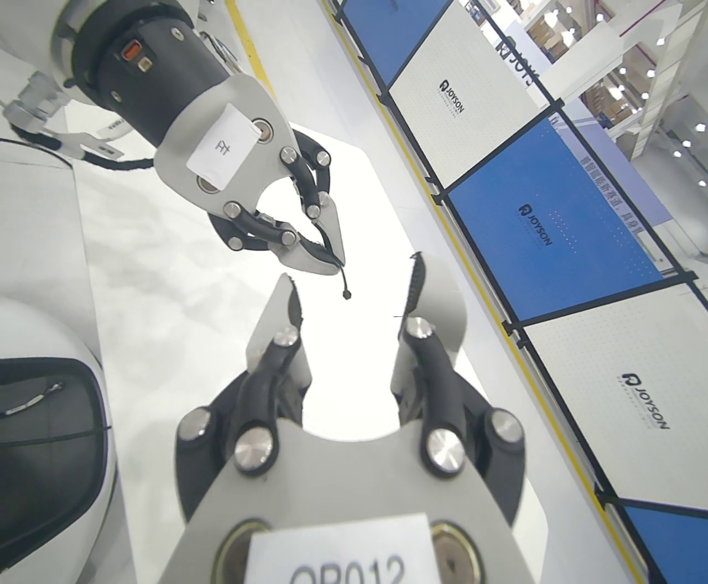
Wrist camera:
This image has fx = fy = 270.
The distance of the surface at (147, 124) from the surface at (308, 265) is about 0.1 metres.
In this image, the depth of the surface at (396, 13) is roughly 2.4 metres.
As far as I can tell, the surface at (406, 75) is 2.5 metres from the camera.
The distance from the surface at (626, 525) to the surface at (406, 75) is 4.1 metres.
As far as I can tell, the surface at (391, 71) is 2.6 metres from the camera.
Between the surface at (626, 525) and the surface at (139, 556), the one that comes first in depth is the surface at (139, 556).
The distance from the surface at (139, 556) to the surface at (391, 71) is 3.4 metres.
The surface at (147, 124) has a depth from the camera of 0.1 metres.
